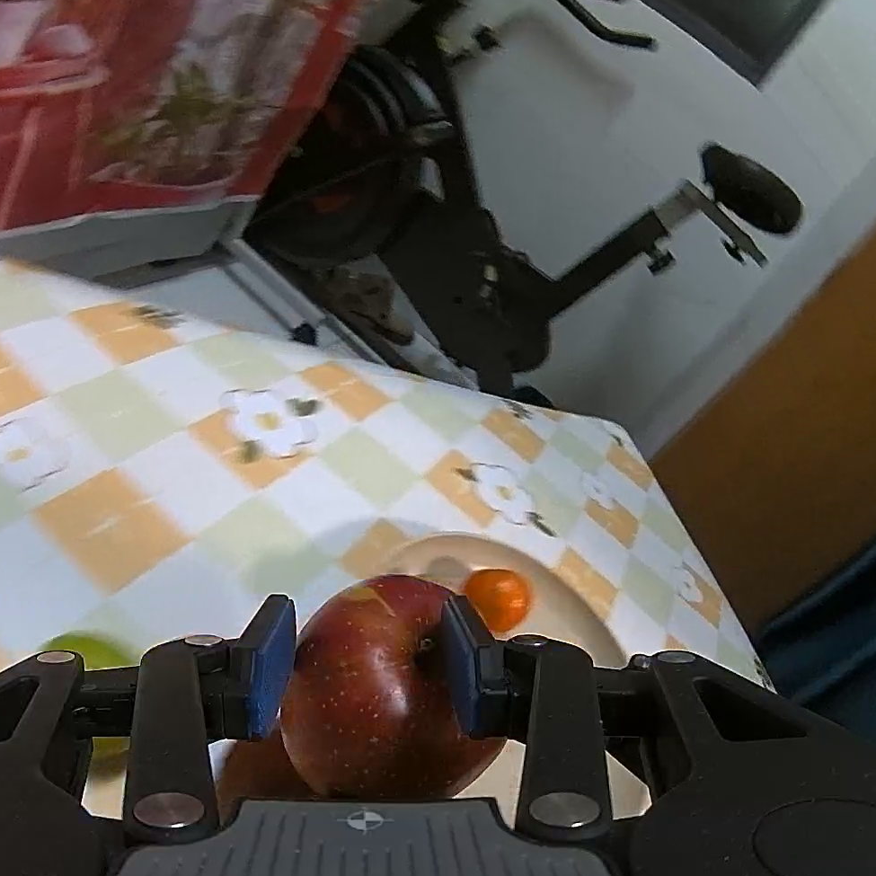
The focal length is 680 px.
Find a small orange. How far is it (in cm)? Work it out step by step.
Position in the image: (499, 597)
Edge pixels: (481, 568), (521, 624)
Size in the image = sqrt((521 - 481)^2 + (624 - 568)^2) = 69 px
Actual size ≈ 3.7 cm
Depth = focal length * actual size / size in the image = 680 * 3.7 / 69 = 36.5 cm
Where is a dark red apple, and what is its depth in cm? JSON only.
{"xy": [381, 692], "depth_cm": 14.4}
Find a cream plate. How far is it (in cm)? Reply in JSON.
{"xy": [552, 593], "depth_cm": 38.9}
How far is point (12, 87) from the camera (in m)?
0.636
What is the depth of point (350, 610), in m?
0.157
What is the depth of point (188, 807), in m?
0.061
